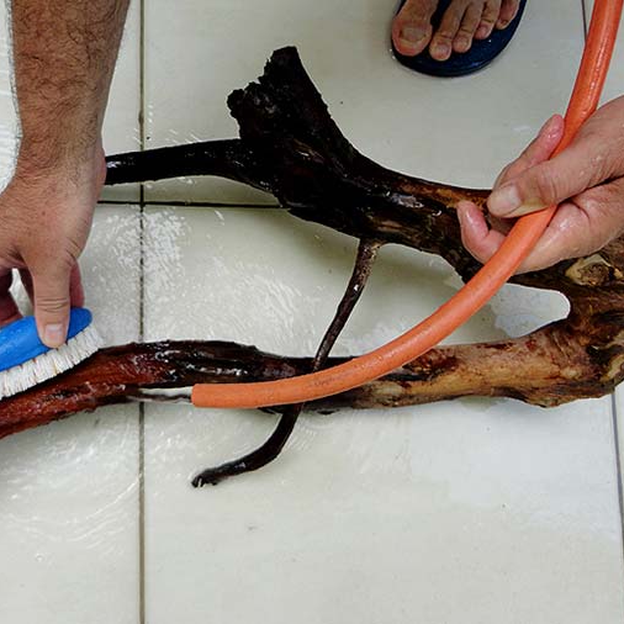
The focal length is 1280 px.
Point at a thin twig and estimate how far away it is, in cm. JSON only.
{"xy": [317, 364], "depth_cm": 101.1}
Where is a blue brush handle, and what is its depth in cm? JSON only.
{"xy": [10, 347], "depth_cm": 95.4}
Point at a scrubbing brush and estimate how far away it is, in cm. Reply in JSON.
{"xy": [21, 359], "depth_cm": 96.2}
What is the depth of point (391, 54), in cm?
122.1
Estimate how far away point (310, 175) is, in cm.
101.8
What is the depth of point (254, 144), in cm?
103.4
